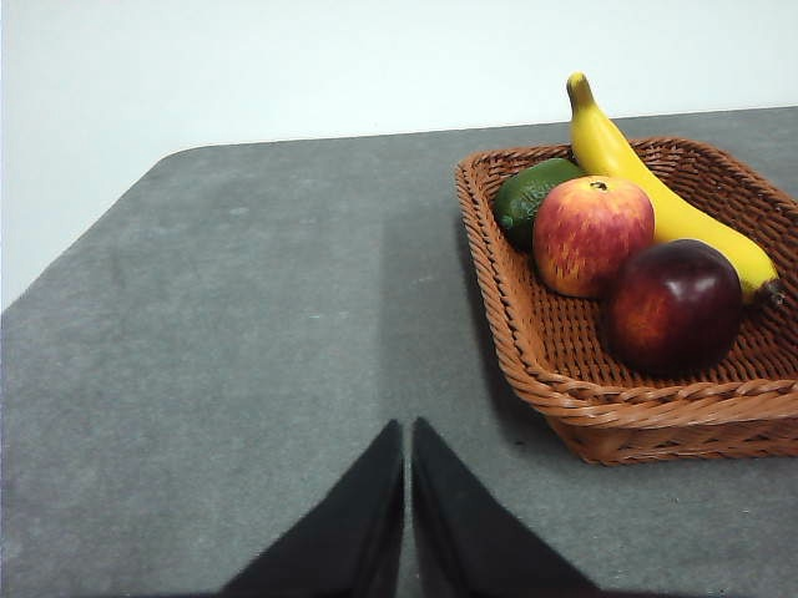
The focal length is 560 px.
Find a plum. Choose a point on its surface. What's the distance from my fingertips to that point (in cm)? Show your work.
Where the fingertips would meet: pixel (412, 435), depth ≈ 12.3 cm
Plum: pixel (675, 308), depth ≈ 25.7 cm
Ahead = object depth - fingertip depth = 25.7 - 12.3 = 13.4 cm
Right of the fingertips ≈ 12.0 cm
Down from the fingertips ≈ -2.6 cm
Straight-line distance = sqrt(ahead^2 + right^2 + down^2) = sqrt(13.4^2 + 12.0^2 + (-2.6)^2) = 18.2 cm
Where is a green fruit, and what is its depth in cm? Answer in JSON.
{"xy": [531, 193], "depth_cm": 38.3}
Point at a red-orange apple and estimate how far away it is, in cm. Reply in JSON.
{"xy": [592, 233], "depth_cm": 31.7}
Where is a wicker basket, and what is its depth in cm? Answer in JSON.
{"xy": [587, 399], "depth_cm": 21.0}
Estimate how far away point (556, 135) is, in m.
0.669
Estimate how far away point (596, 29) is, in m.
0.650
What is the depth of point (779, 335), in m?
0.308
